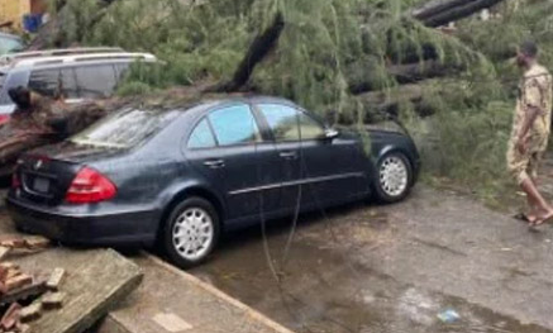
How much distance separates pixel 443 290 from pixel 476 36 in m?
4.45

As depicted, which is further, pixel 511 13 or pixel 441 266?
pixel 511 13

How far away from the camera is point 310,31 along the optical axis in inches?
341

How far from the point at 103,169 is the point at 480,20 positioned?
18.0 ft

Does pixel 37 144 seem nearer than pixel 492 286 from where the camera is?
No

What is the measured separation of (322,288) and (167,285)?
1.34 m

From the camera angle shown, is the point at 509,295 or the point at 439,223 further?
the point at 439,223

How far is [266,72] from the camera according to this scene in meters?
10.2

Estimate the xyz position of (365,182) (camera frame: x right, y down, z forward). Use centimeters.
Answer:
(94, 17, 990)

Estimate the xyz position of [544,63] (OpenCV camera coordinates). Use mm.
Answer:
(3172, -1217, 11097)

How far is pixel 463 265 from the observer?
8.36 metres

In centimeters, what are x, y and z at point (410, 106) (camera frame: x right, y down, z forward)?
(149, -66, 1034)

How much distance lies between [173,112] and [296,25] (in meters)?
1.41

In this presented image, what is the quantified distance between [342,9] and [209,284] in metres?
2.88

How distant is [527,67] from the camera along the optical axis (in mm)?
9147

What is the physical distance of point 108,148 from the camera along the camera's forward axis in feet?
27.2

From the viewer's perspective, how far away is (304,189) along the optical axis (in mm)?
9304

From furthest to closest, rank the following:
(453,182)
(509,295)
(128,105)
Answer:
1. (453,182)
2. (128,105)
3. (509,295)

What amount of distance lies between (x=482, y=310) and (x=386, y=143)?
10.7 feet

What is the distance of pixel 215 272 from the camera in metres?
8.34

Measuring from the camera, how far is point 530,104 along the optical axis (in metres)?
9.16

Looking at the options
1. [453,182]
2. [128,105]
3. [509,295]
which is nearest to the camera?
[509,295]

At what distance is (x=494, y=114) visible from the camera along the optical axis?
10.5m
